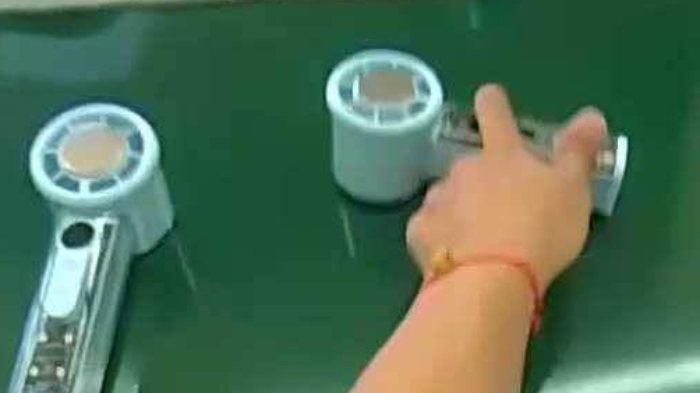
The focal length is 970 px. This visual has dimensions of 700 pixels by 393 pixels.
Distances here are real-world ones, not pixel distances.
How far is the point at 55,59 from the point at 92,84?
32 mm

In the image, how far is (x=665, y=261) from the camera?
1.37 meters

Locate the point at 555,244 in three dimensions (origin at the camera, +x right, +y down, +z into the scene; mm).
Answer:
(86, 20, 401)

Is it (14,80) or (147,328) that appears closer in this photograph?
(147,328)

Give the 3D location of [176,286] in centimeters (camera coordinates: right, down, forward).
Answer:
(-9.3, 4.9, 53.8)

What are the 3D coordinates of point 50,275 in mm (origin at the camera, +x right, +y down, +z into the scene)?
(-132, 35, 451)

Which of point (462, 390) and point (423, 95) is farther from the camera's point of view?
point (423, 95)

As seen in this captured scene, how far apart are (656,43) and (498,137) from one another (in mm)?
997

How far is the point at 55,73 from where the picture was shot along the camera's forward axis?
73.5cm

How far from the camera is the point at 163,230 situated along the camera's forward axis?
517 mm

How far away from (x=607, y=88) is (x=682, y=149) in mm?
153

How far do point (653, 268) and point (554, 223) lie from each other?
3.414 ft

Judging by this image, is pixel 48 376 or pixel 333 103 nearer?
pixel 48 376

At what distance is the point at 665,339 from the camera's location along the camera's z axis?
1.38m

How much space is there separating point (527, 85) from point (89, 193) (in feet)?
3.68

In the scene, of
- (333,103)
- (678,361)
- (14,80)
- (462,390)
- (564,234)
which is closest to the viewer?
(462,390)

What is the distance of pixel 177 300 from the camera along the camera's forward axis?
21.22 inches

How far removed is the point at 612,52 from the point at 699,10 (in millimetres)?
148

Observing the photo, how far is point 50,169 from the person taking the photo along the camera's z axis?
0.47 metres

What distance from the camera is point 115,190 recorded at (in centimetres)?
46.7

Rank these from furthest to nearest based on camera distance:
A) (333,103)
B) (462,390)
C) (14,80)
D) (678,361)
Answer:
(678,361) → (14,80) → (333,103) → (462,390)

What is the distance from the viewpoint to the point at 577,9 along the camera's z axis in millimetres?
1426

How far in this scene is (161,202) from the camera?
51.4 centimetres
